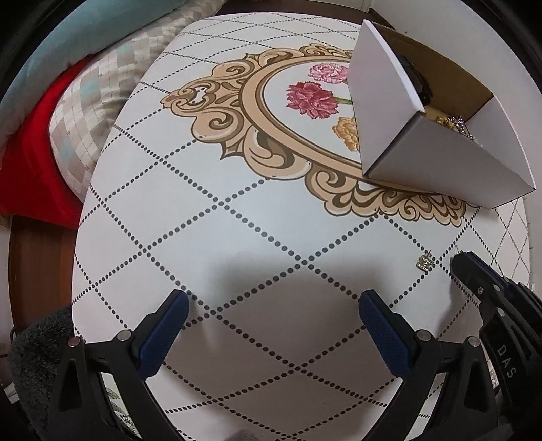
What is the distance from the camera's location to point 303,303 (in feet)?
0.388

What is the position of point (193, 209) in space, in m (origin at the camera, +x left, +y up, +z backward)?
(0.052, 0.014, -0.129)

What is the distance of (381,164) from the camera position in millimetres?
111

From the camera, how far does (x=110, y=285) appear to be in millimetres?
117

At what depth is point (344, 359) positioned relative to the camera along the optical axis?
0.363 ft

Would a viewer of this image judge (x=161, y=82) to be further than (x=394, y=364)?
Yes

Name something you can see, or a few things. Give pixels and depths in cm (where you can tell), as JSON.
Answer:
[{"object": "red cloth", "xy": [30, 170]}, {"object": "box", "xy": [436, 170], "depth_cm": 10.0}]

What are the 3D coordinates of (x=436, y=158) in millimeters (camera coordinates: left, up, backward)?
(-97, 42, -89)

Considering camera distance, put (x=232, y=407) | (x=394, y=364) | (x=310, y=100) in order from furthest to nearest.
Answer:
1. (x=310, y=100)
2. (x=232, y=407)
3. (x=394, y=364)

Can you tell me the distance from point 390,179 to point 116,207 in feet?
0.674

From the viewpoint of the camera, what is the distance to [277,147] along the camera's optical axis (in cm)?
13.8

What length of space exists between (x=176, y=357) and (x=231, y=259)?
79 millimetres

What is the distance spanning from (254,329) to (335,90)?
20.2cm

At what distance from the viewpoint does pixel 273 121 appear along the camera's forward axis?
0.467 ft

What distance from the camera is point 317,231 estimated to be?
0.126 metres

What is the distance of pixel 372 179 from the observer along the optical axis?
13.3 centimetres

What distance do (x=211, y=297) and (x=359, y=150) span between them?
0.476 ft

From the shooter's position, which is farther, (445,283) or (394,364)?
(445,283)
